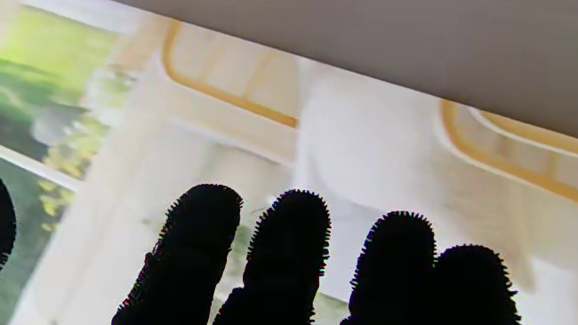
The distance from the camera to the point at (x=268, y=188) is 45 centimeters.
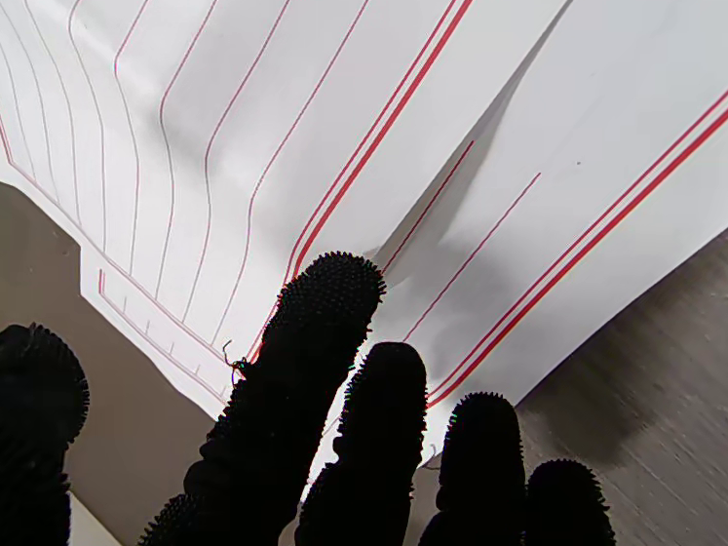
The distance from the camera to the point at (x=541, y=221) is 13 centimeters.
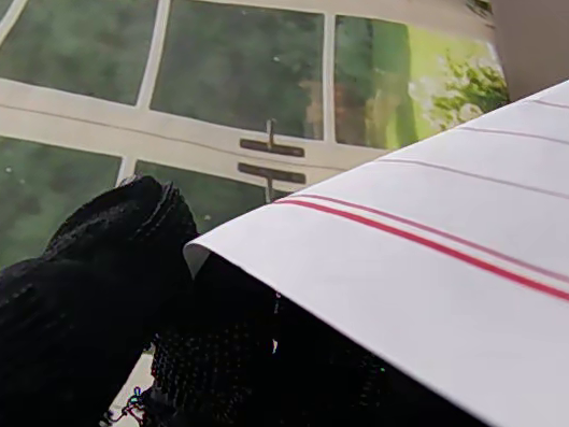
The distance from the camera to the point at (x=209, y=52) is 65 centimeters.
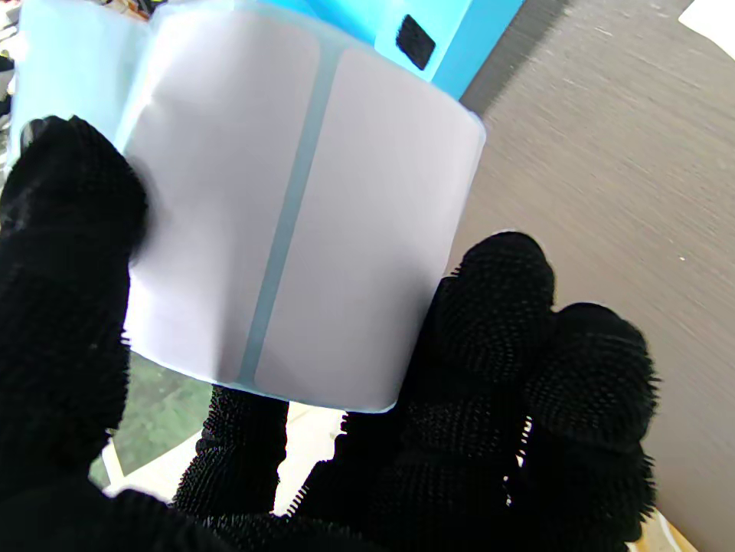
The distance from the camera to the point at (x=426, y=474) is 9 centimeters.
